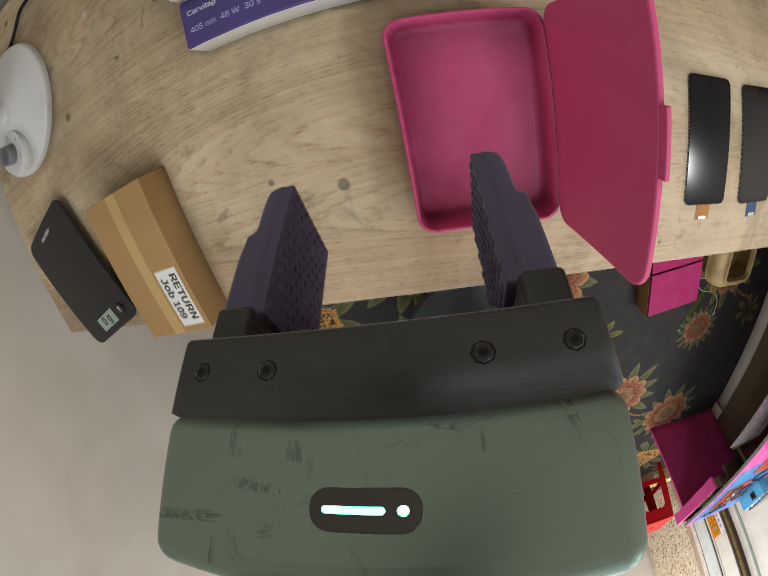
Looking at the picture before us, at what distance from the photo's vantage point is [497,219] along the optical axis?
0.089m

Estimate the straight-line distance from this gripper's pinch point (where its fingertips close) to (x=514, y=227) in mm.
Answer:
55

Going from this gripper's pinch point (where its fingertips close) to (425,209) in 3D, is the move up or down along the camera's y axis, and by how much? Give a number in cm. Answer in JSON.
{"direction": "up", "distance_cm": 4.6}

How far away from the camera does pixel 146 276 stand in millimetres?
352

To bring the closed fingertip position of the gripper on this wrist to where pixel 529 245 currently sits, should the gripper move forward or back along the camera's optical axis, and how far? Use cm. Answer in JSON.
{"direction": "back", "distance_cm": 4.7}

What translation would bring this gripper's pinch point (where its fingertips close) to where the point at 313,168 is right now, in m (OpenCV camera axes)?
(-0.071, -0.086, 0.199)

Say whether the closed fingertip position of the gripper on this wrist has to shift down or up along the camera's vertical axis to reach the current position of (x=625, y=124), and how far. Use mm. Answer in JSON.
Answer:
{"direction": "up", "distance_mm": 64}

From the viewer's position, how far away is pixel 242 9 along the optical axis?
0.214 meters

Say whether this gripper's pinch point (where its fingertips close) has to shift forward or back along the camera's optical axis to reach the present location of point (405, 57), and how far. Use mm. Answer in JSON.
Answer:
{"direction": "forward", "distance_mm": 135}

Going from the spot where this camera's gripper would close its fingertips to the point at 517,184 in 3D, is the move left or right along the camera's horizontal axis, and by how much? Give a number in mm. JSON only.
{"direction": "right", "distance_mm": 126}

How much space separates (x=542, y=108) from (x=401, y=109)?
0.126m

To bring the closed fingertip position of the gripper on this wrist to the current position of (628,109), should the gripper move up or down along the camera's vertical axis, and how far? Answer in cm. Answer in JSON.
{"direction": "up", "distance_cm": 7.0}

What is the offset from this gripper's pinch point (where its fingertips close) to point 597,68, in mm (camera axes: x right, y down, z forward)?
(130, -106, 35)

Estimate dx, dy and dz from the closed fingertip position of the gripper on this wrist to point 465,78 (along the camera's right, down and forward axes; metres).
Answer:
(0.069, -0.153, 0.141)

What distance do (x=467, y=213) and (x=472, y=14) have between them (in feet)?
0.602

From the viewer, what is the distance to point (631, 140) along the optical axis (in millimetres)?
156

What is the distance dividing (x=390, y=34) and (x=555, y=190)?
7.72 inches

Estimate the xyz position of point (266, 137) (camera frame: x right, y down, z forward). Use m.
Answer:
(-0.114, -0.146, 0.313)

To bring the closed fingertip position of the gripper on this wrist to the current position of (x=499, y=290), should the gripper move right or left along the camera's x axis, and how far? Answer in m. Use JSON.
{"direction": "right", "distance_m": 0.027}

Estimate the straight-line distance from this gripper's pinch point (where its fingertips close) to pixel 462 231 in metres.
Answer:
0.236
